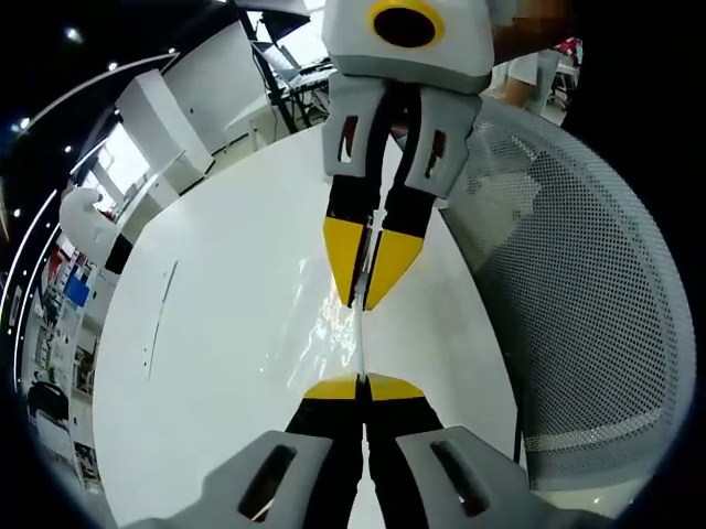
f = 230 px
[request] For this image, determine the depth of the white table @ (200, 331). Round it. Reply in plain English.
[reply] The photo places the white table @ (200, 331) at a depth of 31 centimetres.
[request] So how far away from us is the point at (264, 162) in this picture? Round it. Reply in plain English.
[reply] The distance from the camera to the point at (264, 162) is 62 centimetres.
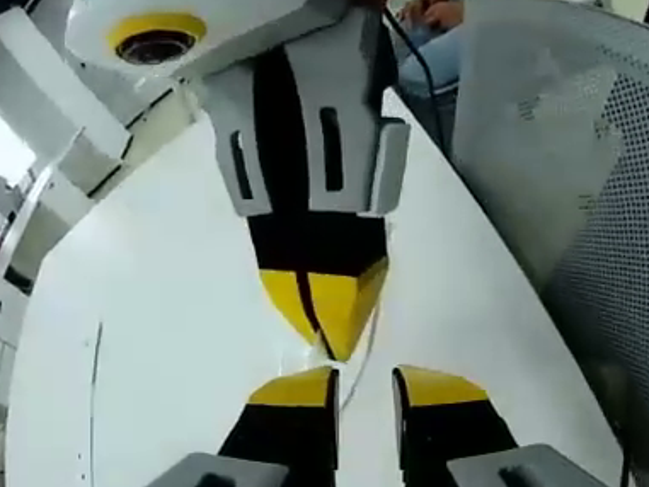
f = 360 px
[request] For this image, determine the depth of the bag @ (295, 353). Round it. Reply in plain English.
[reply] The photo places the bag @ (295, 353) at a depth of 31 centimetres.
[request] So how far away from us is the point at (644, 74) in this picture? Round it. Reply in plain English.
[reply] The distance from the camera to the point at (644, 74) is 12 centimetres.
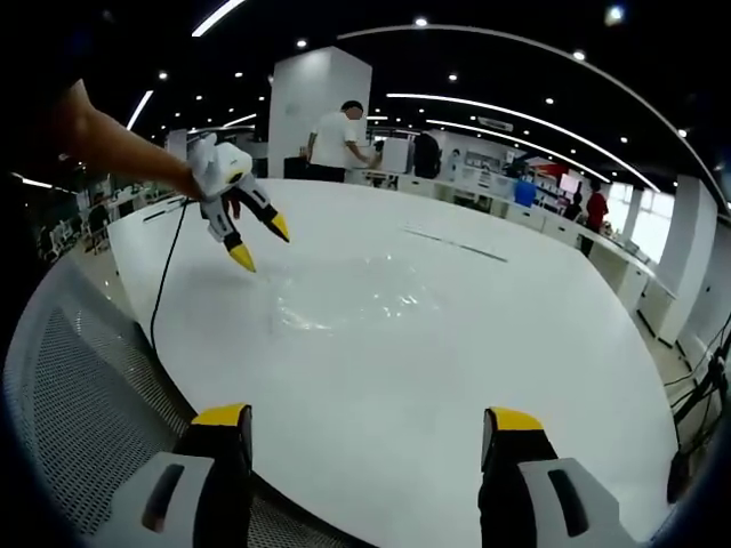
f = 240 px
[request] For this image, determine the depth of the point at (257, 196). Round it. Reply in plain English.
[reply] The photo places the point at (257, 196) at a depth of 33 centimetres.
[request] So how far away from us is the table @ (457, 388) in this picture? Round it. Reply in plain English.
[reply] The distance from the camera to the table @ (457, 388) is 21 centimetres.
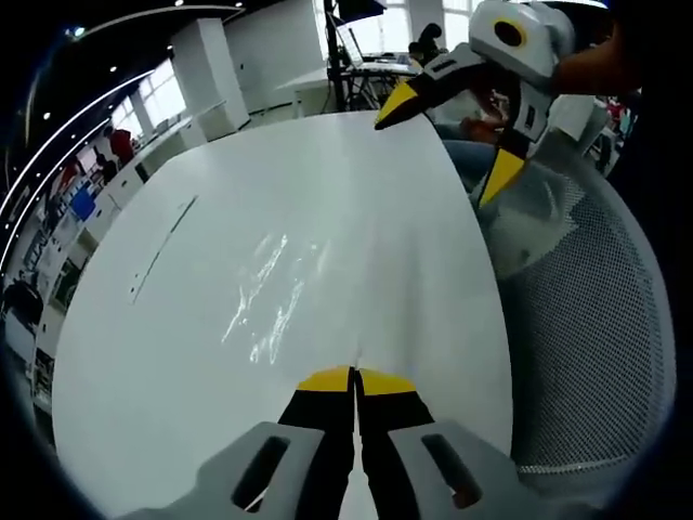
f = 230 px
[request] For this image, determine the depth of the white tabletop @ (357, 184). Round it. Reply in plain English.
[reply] The photo places the white tabletop @ (357, 184) at a depth of 38 centimetres.
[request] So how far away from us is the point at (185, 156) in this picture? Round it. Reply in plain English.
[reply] The distance from the camera to the point at (185, 156) is 75 centimetres.
